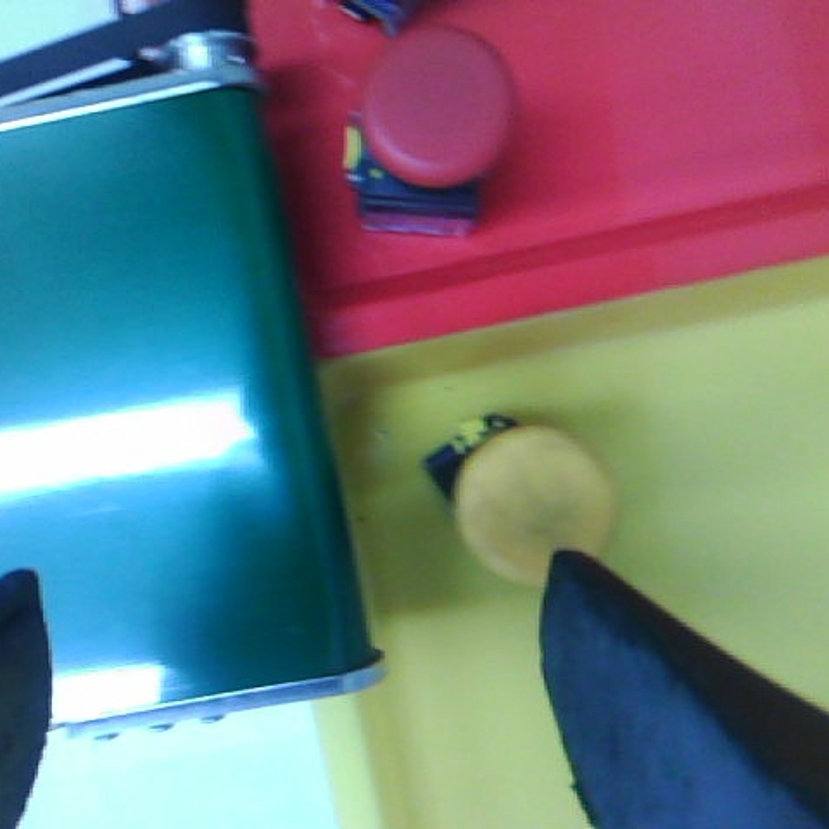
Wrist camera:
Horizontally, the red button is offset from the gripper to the right.
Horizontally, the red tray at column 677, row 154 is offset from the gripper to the right.
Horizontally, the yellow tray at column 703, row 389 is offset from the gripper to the right.
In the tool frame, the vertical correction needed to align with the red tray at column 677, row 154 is 4.7 cm up.
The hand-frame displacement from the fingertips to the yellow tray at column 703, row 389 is 13.6 cm to the right, 2.6 cm down and 16.4 cm forward.
